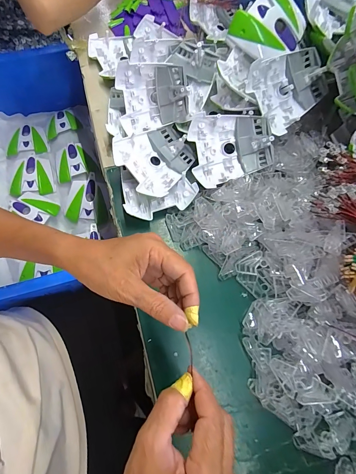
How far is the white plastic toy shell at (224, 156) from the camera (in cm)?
38.3
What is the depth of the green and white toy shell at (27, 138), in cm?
66.7
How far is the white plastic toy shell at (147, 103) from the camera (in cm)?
40.4
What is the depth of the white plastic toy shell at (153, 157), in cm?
38.7
